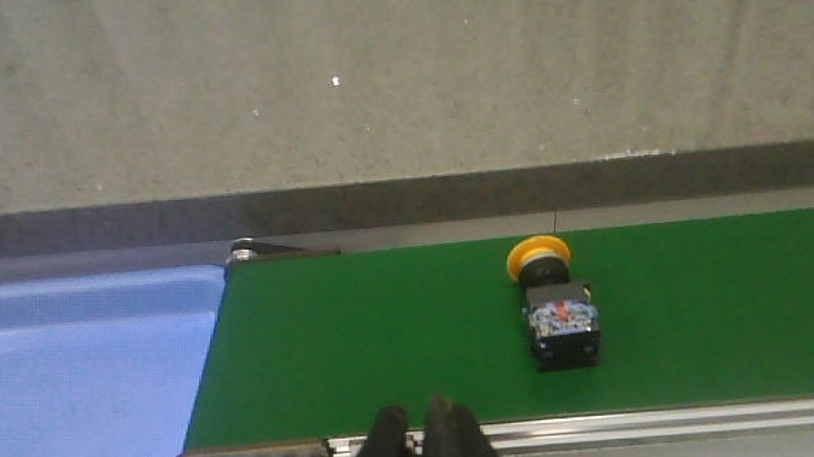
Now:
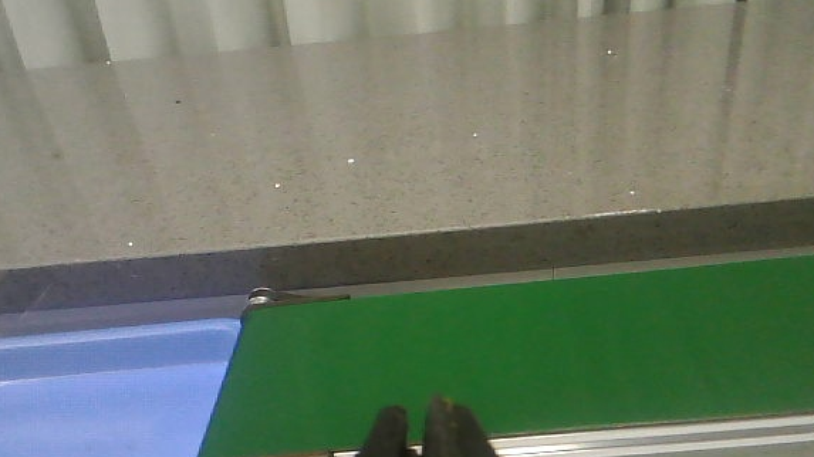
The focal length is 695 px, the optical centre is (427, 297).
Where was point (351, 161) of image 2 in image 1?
[336, 80]
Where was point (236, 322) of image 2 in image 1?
[220, 273]
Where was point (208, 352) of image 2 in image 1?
[192, 303]
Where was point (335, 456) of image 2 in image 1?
[330, 442]
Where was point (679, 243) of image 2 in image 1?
[692, 186]
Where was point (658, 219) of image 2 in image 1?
[671, 162]
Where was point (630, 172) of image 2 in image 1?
[642, 101]
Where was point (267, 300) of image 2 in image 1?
[252, 253]
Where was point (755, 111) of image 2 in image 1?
[781, 22]
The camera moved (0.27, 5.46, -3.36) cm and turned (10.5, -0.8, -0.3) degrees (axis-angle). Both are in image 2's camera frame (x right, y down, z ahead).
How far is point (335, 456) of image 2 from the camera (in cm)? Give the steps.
Match in image 1: (330, 442)
Lens distortion: small
Corrected for the turn = (330, 442) rotated by (-10.5, 0.8, 0.3) degrees = (333, 581)
Disparity in y = 581 - 456 = 125 px
Pixels from centre = 581 - 297 = 284 px
Depth = (focal length * move down - pixels from centre * move ahead) / disparity = (695 * 5.46 - 284 * (-3.36)) / 125 = (3794.7 - (-954.24)) / 125 = 4748.94 / 125 = 38.0 cm
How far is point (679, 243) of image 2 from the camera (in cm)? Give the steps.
Match in image 1: (692, 186)
Lens distortion: small
Corrected for the turn = (692, 186) rotated by (-10.5, 0.8, 0.3) degrees = (700, 315)
Disparity in y = 315 - 243 = 72 px
Pixels from centre = 315 - 297 = 18 px
Depth = (focal length * move down - pixels from centre * move ahead) / disparity = (695 * 5.46 - 18 * (-3.36)) / 72 = (3794.7 - (-60.48)) / 72 = 3855.18 / 72 = 53.5 cm
